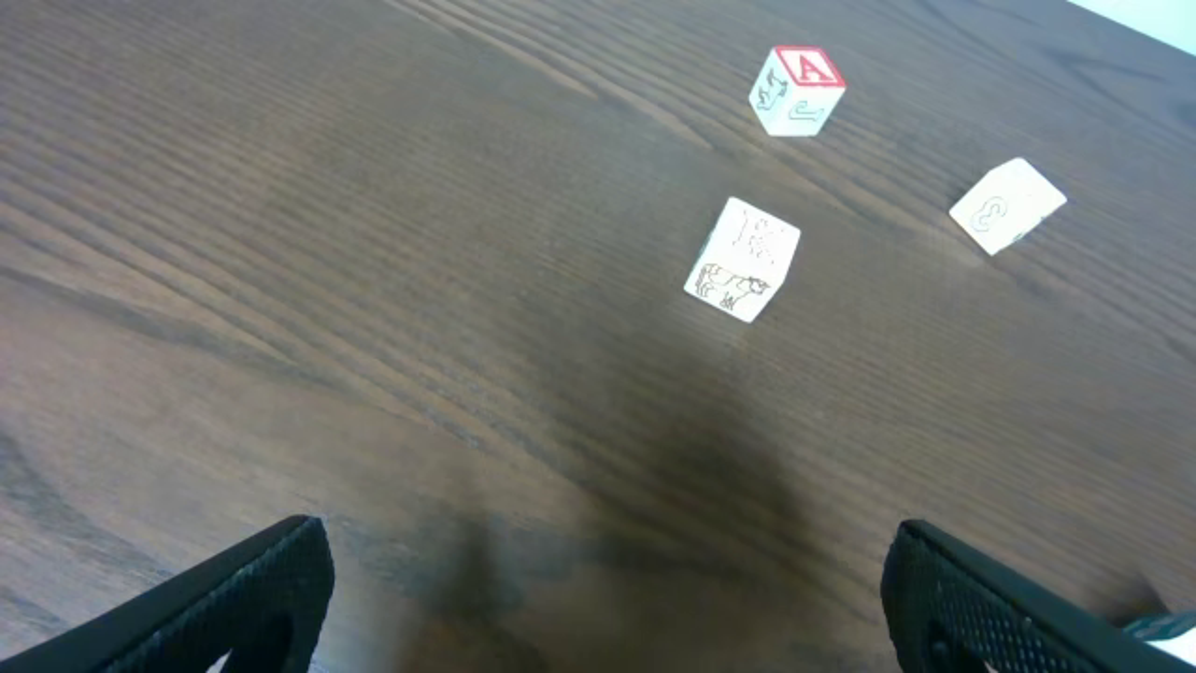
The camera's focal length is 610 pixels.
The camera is 18.8 cm above the table.
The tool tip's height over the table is 9.1 cm.
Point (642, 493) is 0.0 cm above the table.
